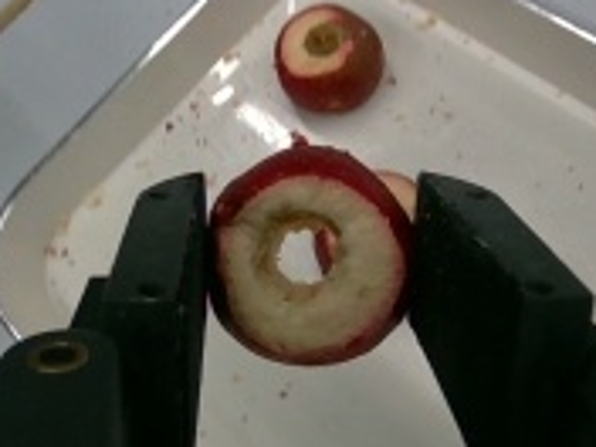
Which has the lower depth value, the surface at 455,357 or the surface at 584,38?
the surface at 455,357

Which has the lower depth value, the surface at 147,45 or the surface at 326,38?
the surface at 326,38

Which has the lower depth value, the surface at 38,238 or the surface at 45,391?
the surface at 45,391

What is the direct line distance between the surface at 584,38 and the surface at 573,320?
0.123 meters

need distance the surface at 326,38 to the surface at 147,45
0.071 meters

Camera distance of the surface at 573,320?
0.071 meters

